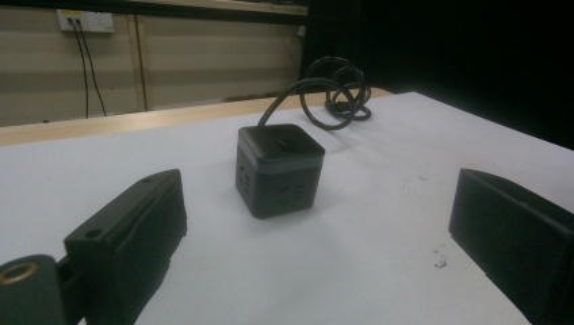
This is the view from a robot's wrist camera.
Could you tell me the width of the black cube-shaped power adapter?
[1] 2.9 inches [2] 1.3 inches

[1]

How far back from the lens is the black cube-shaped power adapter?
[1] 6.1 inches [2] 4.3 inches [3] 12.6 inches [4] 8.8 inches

[4]

